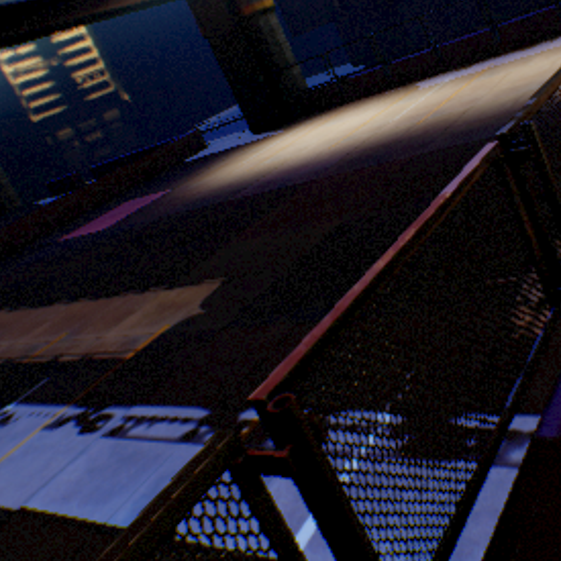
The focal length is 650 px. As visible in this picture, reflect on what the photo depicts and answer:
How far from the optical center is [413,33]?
108 feet

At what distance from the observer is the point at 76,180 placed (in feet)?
130

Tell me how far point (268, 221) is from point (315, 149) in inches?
230

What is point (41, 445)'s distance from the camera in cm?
880

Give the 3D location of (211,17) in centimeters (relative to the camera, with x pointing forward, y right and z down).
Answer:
(2601, -276, -1075)

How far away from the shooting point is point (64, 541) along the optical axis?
21.8 feet

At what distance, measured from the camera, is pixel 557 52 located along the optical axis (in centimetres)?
1630

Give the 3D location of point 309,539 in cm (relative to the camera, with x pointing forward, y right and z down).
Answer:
(499, 26, 174)

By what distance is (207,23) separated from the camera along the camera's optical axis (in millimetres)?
26318

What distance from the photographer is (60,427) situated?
904cm

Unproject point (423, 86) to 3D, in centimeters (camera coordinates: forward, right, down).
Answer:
(2083, 480, -658)

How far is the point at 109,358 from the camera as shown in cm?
1052

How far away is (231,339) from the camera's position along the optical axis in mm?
8925
